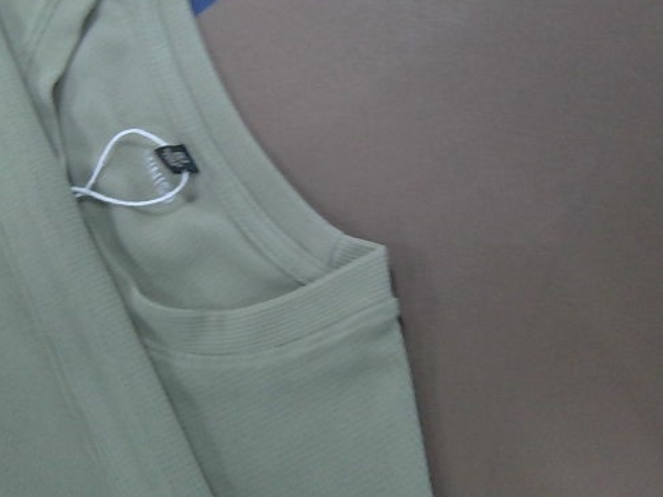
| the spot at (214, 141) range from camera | 26cm |
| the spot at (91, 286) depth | 26cm |
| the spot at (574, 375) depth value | 23cm |
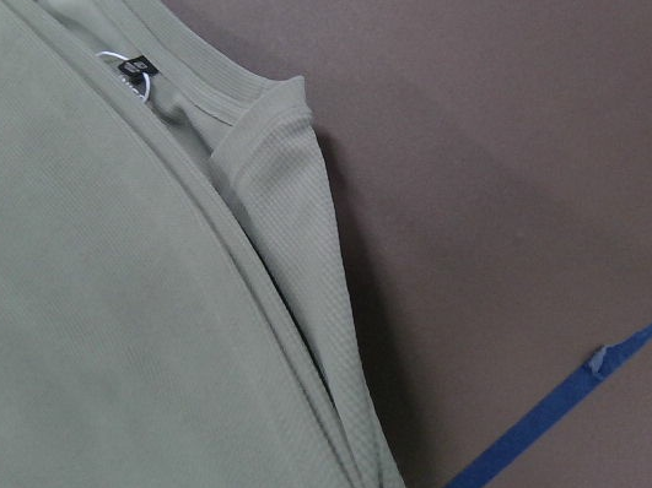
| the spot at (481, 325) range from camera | 24cm |
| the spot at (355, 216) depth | 25cm |
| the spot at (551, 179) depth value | 24cm |
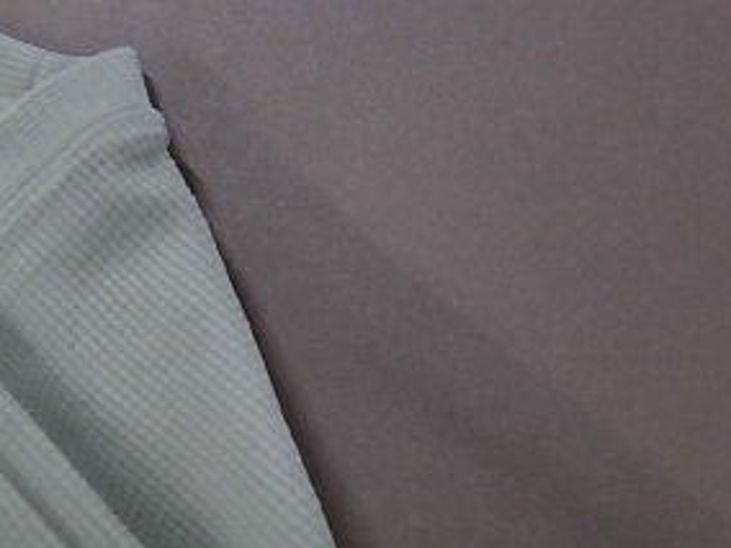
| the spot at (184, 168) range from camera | 24cm |
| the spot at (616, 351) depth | 22cm |
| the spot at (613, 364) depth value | 21cm |
